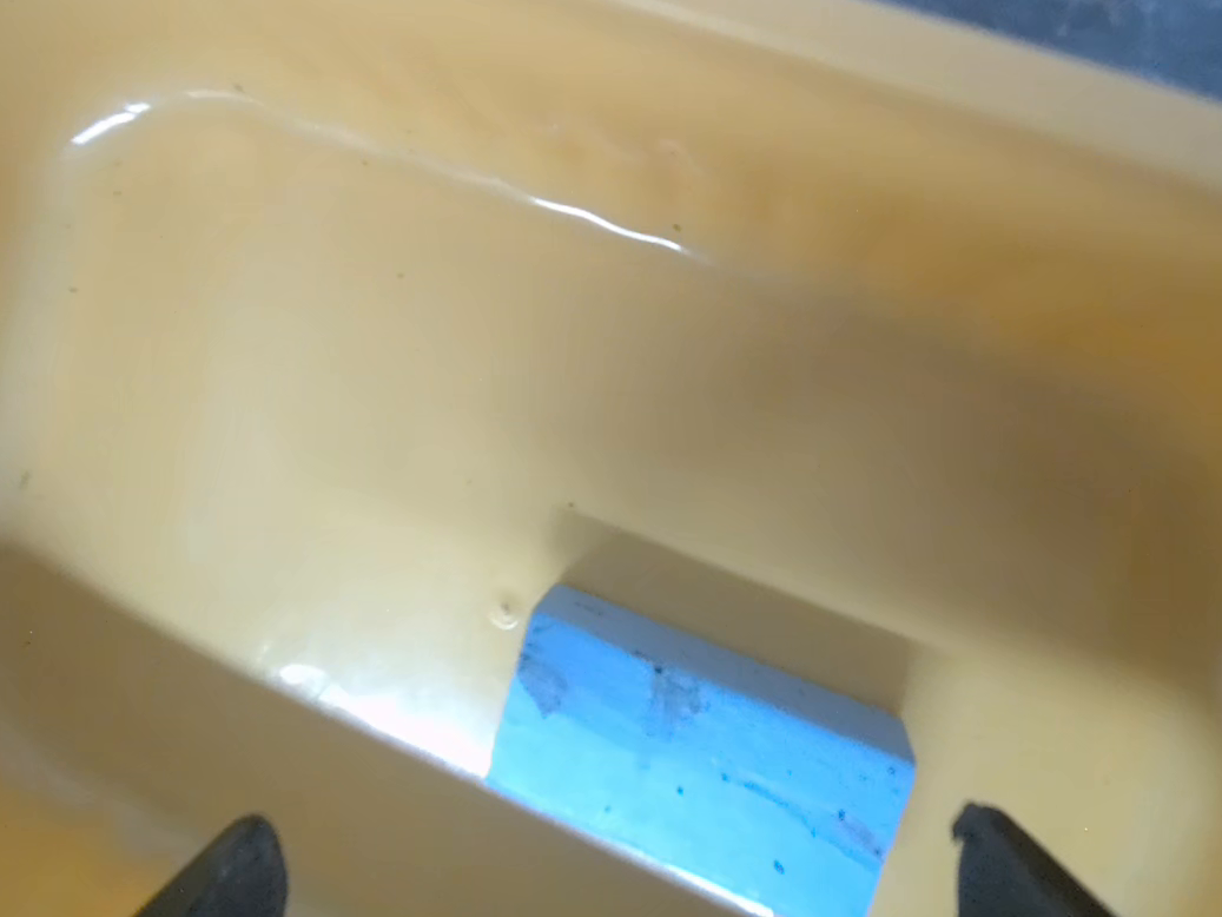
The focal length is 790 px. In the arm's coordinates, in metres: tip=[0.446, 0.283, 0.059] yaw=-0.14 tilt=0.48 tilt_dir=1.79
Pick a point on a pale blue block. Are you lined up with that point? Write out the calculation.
Pale blue block: at (668, 744)
Where the gripper would land: (650, 755)
Offset right in the picture ≈ 0.003 m
Offset up in the picture ≈ 0.001 m
Picture right, in the arm's axes = (cos(yaw), sin(yaw)) = (cos(-0.14), sin(-0.14)) = (0.990, -0.140)
Picture up, in the arm's axes = (-sin(yaw), cos(yaw)) = (0.140, 0.990)
Move = offset right × picture right + offset up × picture up = 0.003 × (0.990, -0.140) + 0.001 × (0.140, 0.990) = (0.003, 0.001) m
Target = tip + move = (0.446, 0.283) + (0.003, 0.001) = (0.449, 0.284) m
Distance to move = √(0.003² + 0.001²) = 0.003 m
Lined up (within 0.02 m)? 0.003 < 0.02, so yes
